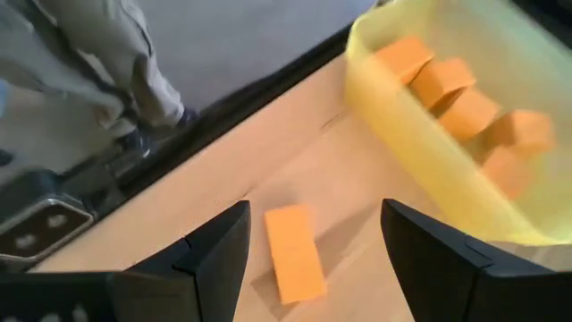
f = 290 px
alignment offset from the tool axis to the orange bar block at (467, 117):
13.1 centimetres right, 0.8 centimetres up
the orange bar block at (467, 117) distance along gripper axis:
13.3 centimetres
